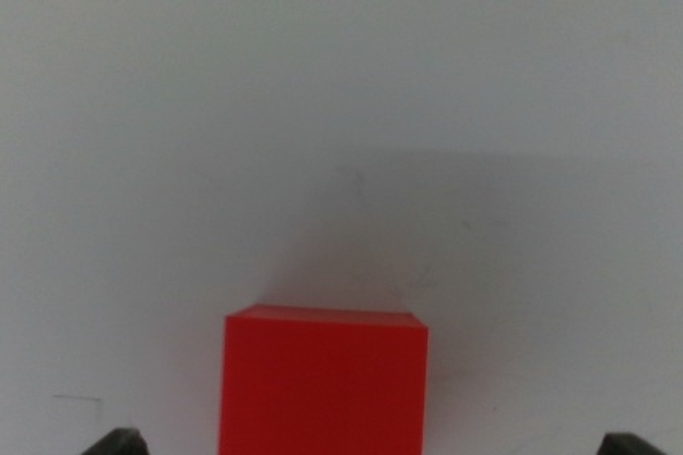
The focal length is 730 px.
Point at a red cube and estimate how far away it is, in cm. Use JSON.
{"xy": [323, 372], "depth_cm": 17.2}
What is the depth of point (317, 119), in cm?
22.7
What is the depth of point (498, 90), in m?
0.227
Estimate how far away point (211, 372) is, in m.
0.230
